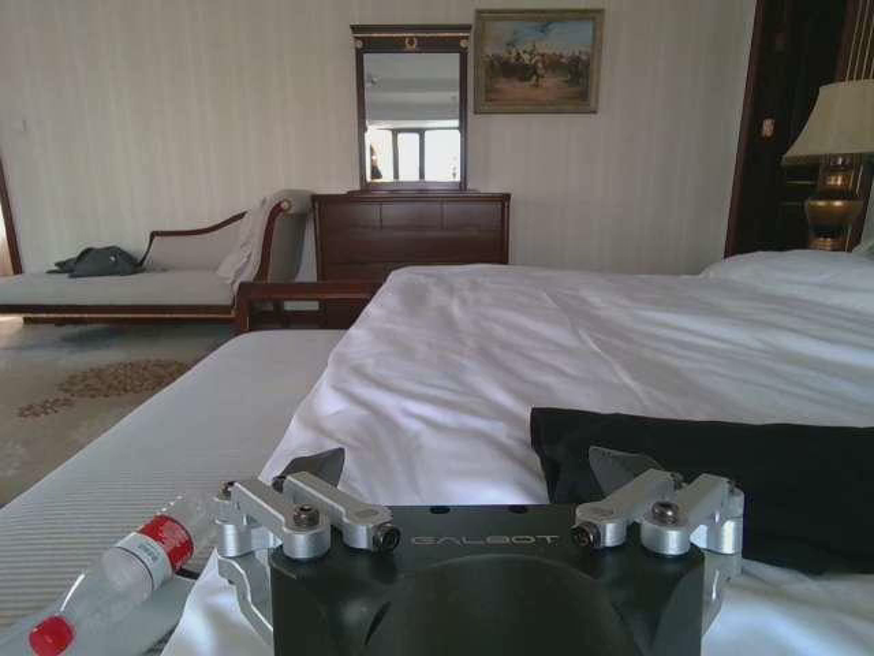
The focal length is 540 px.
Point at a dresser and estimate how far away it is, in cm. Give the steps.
Location: (372, 233)
Edge pixels: (316, 235), (507, 235)
Size in pixels = 507 − 316 = 191 px
Actual size ≈ 113.3 cm
Depth = focal length × actual size / size in pixels = 540 × 113.3 / 191 = 320.3 cm
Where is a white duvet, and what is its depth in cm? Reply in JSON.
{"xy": [426, 392], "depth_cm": 65.9}
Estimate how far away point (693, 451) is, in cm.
46.0
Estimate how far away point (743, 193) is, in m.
3.51
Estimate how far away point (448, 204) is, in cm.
316.1
